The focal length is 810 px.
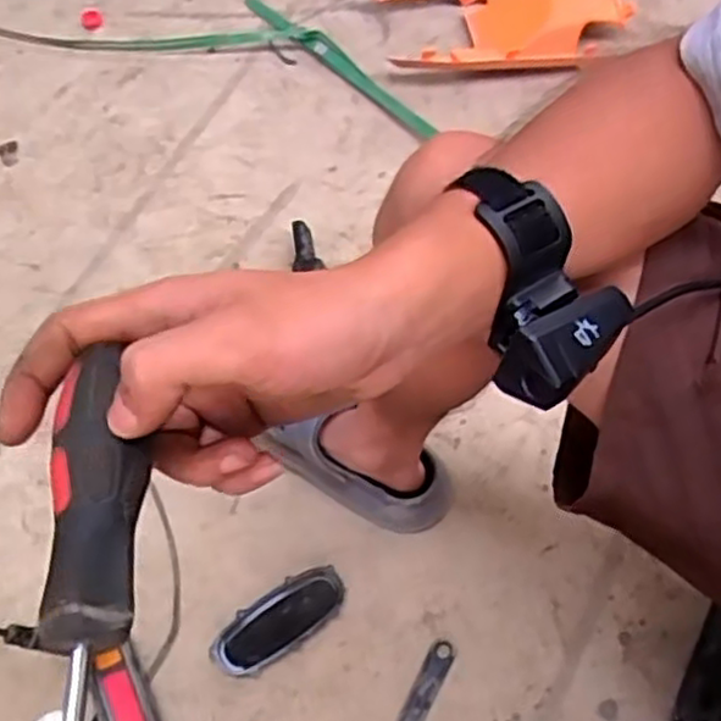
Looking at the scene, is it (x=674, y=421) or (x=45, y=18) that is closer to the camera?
(x=674, y=421)

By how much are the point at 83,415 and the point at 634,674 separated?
0.60 metres

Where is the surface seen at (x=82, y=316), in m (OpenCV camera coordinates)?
(-0.097, -0.015, 0.292)

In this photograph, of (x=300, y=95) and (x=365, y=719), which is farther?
(x=300, y=95)

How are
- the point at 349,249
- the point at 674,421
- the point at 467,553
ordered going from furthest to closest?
the point at 349,249 → the point at 467,553 → the point at 674,421

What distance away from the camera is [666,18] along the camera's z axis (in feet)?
3.94

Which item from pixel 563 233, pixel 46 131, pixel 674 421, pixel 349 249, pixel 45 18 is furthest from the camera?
pixel 45 18

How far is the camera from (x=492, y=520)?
798mm

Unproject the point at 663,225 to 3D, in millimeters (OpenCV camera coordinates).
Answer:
(144, -64, 378)

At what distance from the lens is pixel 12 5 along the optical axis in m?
1.38

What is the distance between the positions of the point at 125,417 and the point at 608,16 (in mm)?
1155

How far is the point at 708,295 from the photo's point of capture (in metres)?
0.40

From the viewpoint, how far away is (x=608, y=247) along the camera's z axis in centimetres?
36.0

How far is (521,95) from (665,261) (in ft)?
2.75

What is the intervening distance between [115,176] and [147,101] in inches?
6.14

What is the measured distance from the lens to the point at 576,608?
73.7cm

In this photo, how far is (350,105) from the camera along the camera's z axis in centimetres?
116.0

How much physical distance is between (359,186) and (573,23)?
41.8 centimetres

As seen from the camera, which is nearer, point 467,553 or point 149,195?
point 467,553

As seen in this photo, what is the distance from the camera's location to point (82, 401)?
0.28 metres

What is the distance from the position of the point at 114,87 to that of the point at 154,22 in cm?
14.9

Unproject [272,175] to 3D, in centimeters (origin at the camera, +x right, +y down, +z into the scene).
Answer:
(-11.5, -24.6, 109.5)

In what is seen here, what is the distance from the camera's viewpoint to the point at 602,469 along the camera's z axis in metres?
0.46
